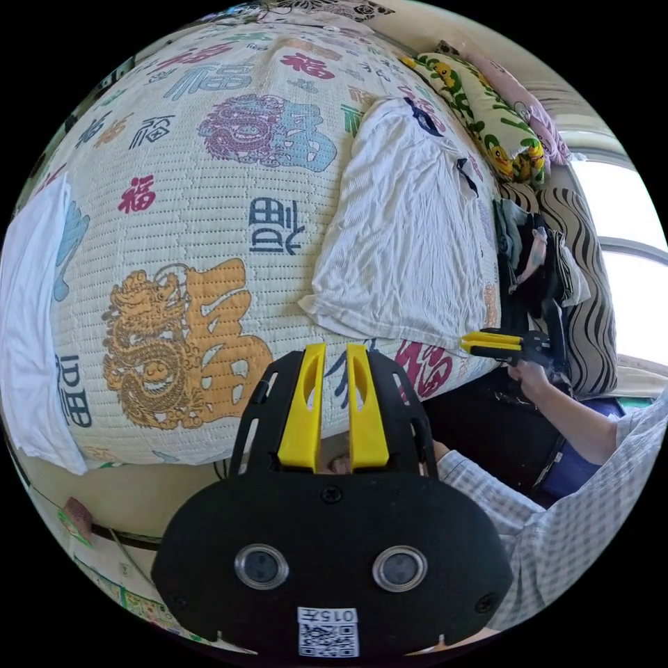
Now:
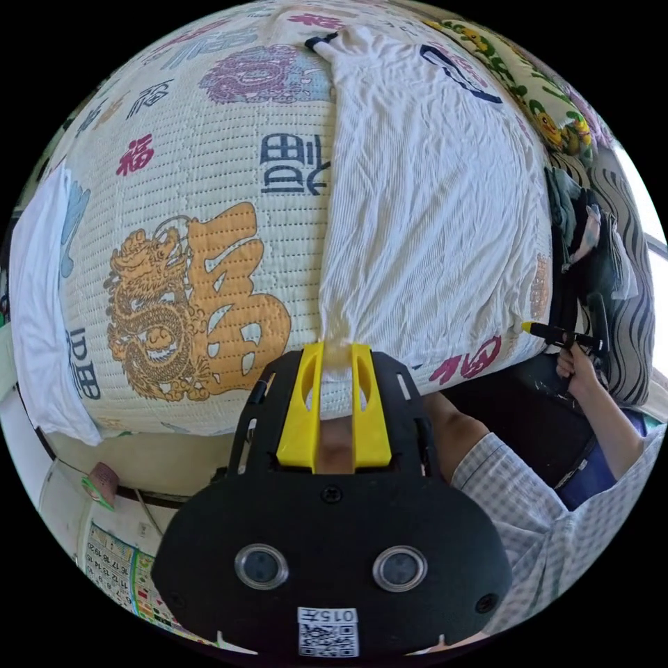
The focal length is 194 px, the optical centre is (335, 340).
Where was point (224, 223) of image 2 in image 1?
[218, 275]
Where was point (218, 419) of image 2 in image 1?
[209, 446]
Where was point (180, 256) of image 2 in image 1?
[179, 300]
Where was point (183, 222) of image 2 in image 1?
[182, 269]
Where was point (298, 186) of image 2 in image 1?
[279, 246]
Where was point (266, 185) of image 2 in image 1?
[253, 245]
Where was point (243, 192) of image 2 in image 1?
[234, 249]
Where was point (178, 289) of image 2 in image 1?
[176, 329]
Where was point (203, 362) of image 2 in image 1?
[197, 393]
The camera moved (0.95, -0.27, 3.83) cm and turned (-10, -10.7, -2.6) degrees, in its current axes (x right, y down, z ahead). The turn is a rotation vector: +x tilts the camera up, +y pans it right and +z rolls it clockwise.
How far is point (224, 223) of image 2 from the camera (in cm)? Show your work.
Same point in image 1: (218, 275)
Lens distortion: too large to triangulate
Depth by eye ≈ 11.3 cm
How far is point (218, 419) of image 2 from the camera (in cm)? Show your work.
Same point in image 1: (209, 446)
Lens distortion: too large to triangulate
Depth by eye ≈ 15.1 cm
